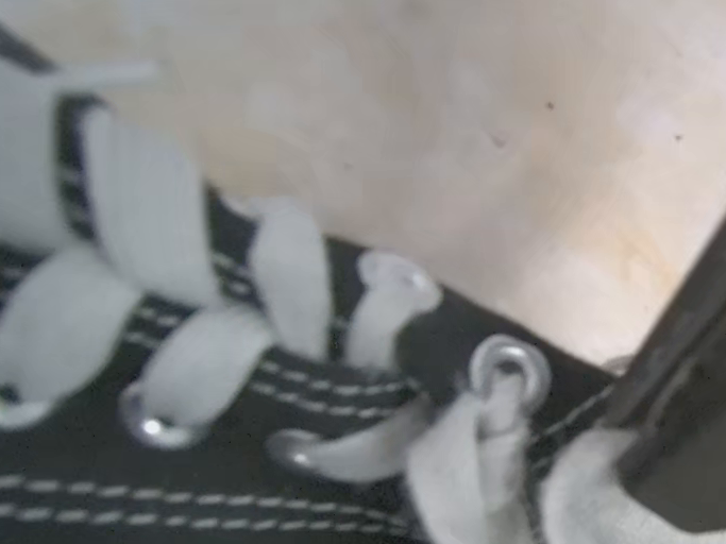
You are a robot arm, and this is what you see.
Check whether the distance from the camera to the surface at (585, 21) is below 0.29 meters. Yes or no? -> yes
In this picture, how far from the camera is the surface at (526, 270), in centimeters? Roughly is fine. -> approximately 15 centimeters
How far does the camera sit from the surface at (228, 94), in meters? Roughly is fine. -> approximately 0.15 meters
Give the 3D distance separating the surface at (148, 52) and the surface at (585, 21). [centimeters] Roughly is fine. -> approximately 10 centimeters
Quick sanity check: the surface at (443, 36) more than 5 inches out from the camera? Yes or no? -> yes
